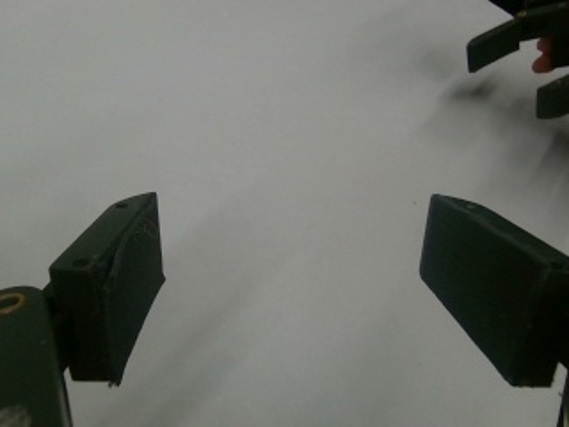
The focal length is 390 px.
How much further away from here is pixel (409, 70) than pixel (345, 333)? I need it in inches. 5.8 inches
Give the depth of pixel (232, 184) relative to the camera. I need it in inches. 8.0 inches
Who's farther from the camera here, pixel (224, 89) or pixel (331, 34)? pixel (331, 34)
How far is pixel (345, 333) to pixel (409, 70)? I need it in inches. 9.5 inches
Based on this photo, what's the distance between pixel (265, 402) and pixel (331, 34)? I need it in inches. 11.0 inches
